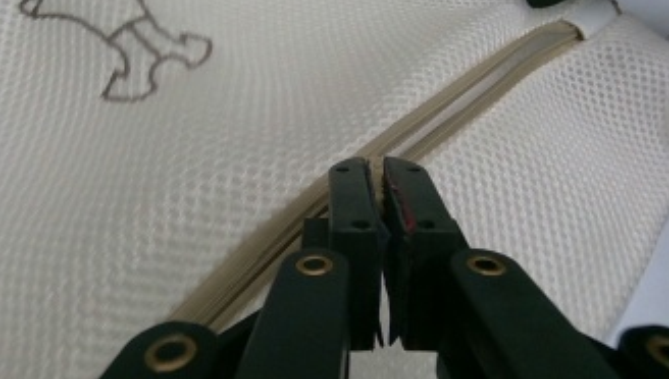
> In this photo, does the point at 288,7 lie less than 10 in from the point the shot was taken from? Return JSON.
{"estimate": true}
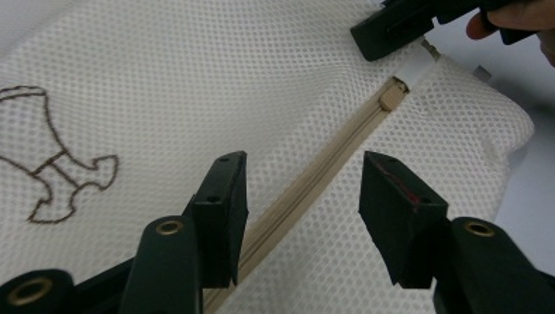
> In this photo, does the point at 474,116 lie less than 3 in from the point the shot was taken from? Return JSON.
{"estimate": false}
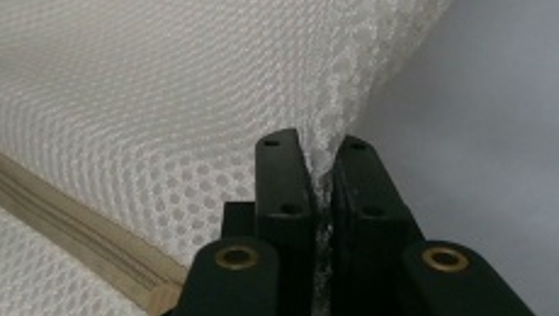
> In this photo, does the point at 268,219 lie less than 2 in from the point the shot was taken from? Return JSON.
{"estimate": false}
